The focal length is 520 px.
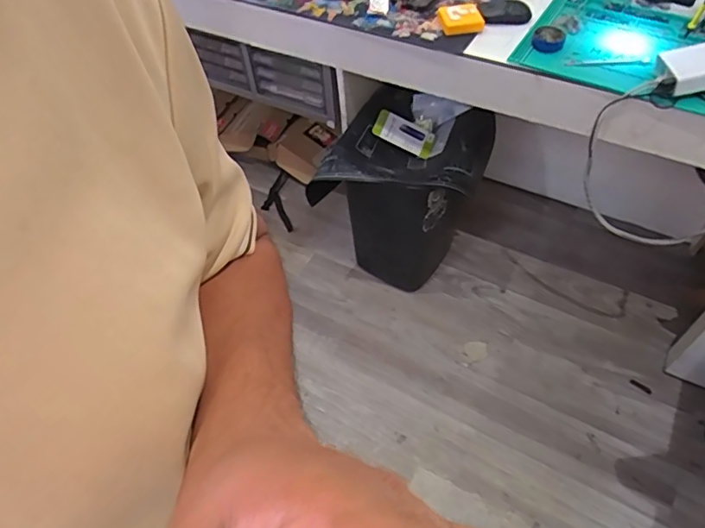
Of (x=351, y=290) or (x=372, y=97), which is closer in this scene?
(x=372, y=97)

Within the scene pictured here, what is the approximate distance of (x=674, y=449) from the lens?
4.155 feet

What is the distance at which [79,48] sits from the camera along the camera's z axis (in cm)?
18.8

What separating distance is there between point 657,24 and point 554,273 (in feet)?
2.636

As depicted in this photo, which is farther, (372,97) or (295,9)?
(372,97)

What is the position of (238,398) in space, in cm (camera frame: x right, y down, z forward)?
(-5.1, 6.0, 23.3)

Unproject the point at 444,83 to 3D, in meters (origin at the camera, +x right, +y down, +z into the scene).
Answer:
(0.182, -0.359, 1.033)

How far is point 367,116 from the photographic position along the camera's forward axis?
128.0 cm

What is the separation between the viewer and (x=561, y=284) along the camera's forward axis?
155.3 centimetres

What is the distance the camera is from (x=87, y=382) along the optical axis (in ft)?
0.583

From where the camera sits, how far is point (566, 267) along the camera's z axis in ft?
5.306

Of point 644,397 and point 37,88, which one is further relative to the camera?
point 644,397

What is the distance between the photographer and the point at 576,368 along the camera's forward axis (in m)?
1.415

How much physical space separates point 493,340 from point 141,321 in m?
1.379

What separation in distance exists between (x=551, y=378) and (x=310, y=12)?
3.581 ft

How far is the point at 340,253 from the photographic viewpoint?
1.698m

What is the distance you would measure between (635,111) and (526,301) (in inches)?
29.27

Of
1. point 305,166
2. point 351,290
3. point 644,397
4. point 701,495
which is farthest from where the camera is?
point 305,166

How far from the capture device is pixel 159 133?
21.4cm

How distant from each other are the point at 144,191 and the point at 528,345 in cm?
139.2

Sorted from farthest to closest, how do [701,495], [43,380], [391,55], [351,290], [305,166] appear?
[305,166]
[351,290]
[701,495]
[391,55]
[43,380]

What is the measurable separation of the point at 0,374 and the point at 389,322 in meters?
1.415

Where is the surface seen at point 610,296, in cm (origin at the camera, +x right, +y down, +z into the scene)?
(74.6, 9.4, 150.7)
